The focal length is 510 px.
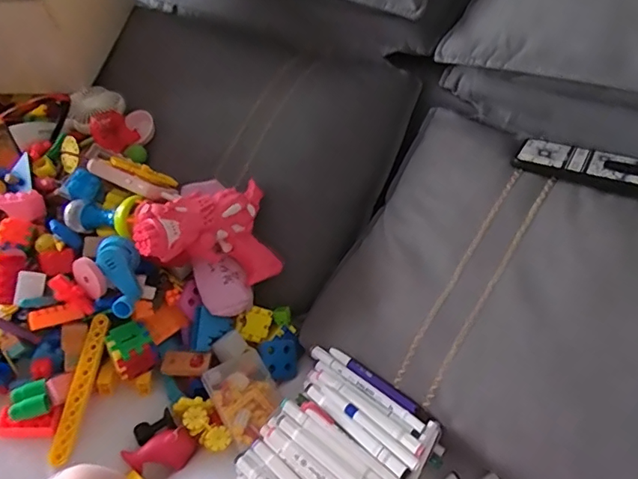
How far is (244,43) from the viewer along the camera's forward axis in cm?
89.1

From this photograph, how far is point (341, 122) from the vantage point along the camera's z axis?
0.801 meters

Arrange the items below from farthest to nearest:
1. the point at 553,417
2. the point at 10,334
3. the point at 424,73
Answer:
the point at 424,73 > the point at 10,334 > the point at 553,417

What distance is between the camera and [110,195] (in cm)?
71.5

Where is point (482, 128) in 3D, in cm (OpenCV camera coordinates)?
(22.9, -15.6, 72.1)

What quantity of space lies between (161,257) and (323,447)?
0.292 metres

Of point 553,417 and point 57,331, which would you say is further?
point 57,331

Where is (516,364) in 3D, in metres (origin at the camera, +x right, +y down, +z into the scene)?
(0.214, 0.135, 0.558)

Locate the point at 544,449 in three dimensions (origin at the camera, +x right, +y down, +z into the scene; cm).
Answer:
(23.1, 21.6, 52.9)

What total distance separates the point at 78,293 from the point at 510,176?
0.569m

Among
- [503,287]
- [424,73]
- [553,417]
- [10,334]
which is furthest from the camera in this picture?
[424,73]

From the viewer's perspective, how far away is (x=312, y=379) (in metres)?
0.628

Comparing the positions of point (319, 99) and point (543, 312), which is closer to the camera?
point (543, 312)

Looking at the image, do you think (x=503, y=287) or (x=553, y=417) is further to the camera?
(x=503, y=287)

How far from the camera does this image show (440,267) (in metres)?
0.625

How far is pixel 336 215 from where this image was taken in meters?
0.786

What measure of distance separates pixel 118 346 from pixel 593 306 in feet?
1.818

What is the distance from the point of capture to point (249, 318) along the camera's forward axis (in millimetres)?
717

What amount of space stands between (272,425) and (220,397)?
0.084 m

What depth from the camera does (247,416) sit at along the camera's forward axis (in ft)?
2.084

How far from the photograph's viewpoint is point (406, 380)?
1.965 ft

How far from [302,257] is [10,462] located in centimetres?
44.2

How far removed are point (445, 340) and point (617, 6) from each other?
42.4 centimetres
